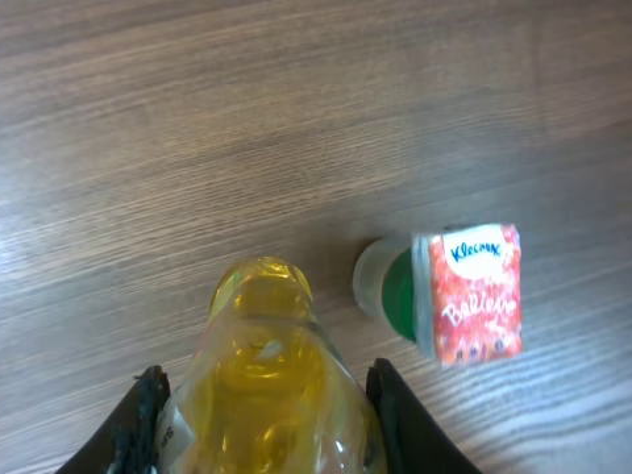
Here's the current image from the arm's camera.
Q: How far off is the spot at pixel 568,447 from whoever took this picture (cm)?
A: Roughly 39.5 cm
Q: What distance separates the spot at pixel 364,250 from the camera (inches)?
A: Roughly 13.0 in
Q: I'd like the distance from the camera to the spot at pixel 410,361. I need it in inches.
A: Roughly 13.8 in
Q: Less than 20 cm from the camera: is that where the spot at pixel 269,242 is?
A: No
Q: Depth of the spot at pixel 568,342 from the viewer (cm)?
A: Roughly 38.7 cm
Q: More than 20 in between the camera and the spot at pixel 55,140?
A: No
